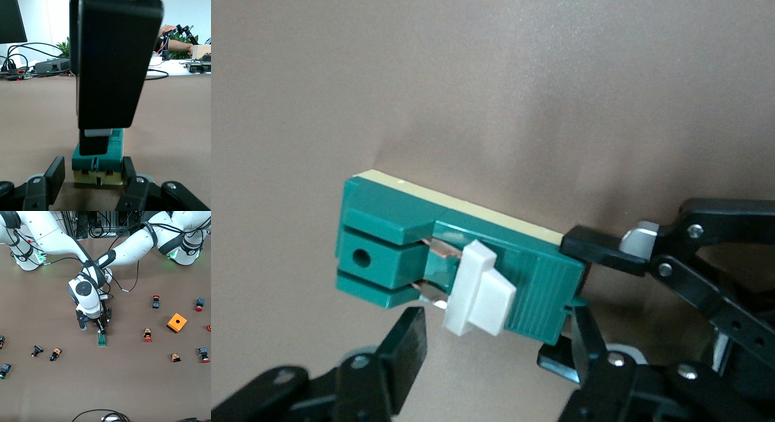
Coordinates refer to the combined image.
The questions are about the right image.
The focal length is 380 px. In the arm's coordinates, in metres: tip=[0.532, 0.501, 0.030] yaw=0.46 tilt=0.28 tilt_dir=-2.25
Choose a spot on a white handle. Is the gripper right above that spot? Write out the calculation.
White handle: pixel (479, 289)
Spot straight below the gripper: (500, 321)
Gap right in the picture ~ -0.004 m
Gap up in the picture ~ 0.023 m
Picture right, in the arm's axes = (cos(yaw), sin(yaw)) = (cos(0.46), sin(0.46)) = (0.896, 0.444)
Picture up, in the arm's axes = (-sin(yaw), cos(yaw)) = (-0.444, 0.896)
Move = gap right * picture right + gap up * picture up = -0.004 * (0.896, 0.444) + 0.023 * (-0.444, 0.896) = (-0.014, 0.019) m
Goal = tip + move = (0.532, 0.501) + (-0.014, 0.019) = (0.518, 0.520) m
Distance to move = sqrt((-0.014)**2 + 0.019**2) = 0.024 m
Lined up (within 0.02 m)? 0.024 >= 0.02, so no
